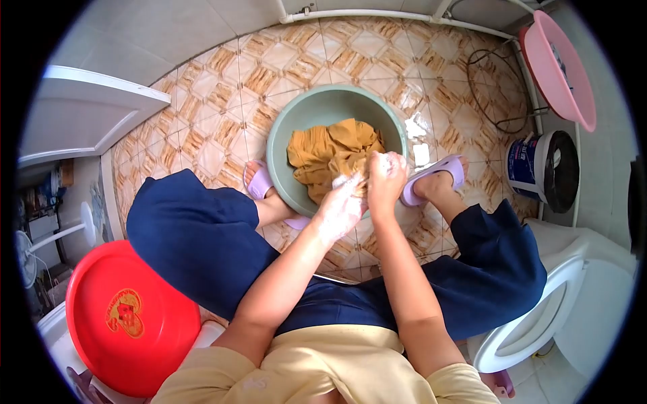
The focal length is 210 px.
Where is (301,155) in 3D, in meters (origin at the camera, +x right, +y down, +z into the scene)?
(-0.075, -0.140, 0.532)

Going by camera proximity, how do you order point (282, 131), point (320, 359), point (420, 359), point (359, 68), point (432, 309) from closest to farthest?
1. point (320, 359)
2. point (420, 359)
3. point (432, 309)
4. point (282, 131)
5. point (359, 68)

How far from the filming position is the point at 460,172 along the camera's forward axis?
540mm

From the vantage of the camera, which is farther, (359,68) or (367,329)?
(359,68)

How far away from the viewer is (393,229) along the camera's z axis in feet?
1.13

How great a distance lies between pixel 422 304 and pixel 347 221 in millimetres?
200

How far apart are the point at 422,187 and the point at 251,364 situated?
58.0 centimetres

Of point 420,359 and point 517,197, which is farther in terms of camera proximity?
point 517,197

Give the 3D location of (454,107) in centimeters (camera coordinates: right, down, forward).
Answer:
(42.9, -34.7, 55.0)

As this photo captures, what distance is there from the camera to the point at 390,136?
0.55m

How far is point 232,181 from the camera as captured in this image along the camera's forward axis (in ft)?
2.10

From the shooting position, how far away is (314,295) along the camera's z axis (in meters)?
0.38

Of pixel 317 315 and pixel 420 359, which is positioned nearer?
pixel 420 359

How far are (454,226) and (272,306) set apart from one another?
42.3cm

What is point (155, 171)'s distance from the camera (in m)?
0.65

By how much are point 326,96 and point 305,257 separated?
0.39m

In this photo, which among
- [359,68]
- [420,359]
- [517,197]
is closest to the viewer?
[420,359]

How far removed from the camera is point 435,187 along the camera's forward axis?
1.714 feet

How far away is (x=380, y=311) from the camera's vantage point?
1.154 feet

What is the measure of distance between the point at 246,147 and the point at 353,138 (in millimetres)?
348

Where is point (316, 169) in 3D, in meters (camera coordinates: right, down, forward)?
(-0.037, -0.109, 0.563)

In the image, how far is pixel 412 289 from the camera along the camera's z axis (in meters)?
0.31

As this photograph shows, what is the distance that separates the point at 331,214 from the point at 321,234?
0.04m
